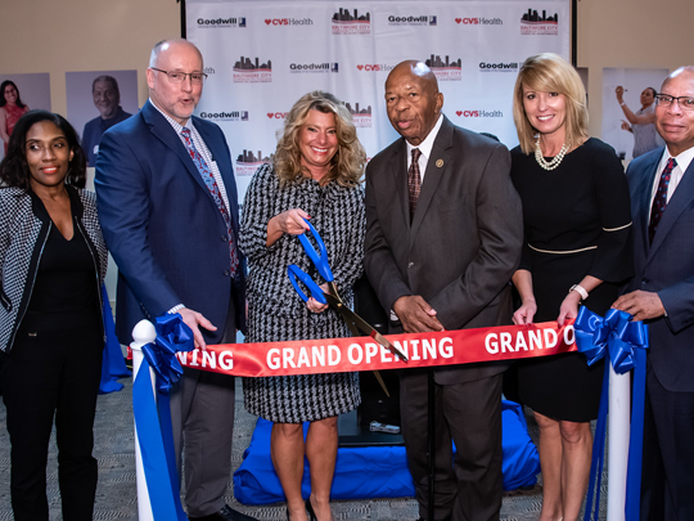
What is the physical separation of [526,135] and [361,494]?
1927 millimetres

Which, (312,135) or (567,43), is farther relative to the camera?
(567,43)

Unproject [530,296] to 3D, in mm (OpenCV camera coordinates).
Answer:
(669, 131, 2339)

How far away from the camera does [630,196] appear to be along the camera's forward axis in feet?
7.77

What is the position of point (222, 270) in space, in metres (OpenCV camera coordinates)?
(-0.48, 0.04, 2.53)

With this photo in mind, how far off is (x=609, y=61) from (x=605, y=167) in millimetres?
4265

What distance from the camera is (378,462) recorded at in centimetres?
324

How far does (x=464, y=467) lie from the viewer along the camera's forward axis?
7.82ft

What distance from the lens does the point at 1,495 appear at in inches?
132

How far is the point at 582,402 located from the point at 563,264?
51 cm

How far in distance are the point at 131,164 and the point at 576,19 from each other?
4761 millimetres

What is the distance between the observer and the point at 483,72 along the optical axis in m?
5.78

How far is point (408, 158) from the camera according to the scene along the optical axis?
7.90 feet

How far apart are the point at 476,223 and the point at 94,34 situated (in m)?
4.94

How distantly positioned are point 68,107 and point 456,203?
4.86 m

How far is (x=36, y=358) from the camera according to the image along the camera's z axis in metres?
2.37

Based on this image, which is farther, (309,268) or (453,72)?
(453,72)

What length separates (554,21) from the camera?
5.71 m

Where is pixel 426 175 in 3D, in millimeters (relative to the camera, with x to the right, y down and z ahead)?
(282, -302, 2290)

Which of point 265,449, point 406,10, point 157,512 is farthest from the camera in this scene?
point 406,10

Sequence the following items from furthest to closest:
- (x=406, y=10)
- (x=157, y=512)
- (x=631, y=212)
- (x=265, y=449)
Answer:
(x=406, y=10) > (x=265, y=449) > (x=631, y=212) > (x=157, y=512)

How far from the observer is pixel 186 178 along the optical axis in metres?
2.46

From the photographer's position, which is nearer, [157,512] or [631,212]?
[157,512]
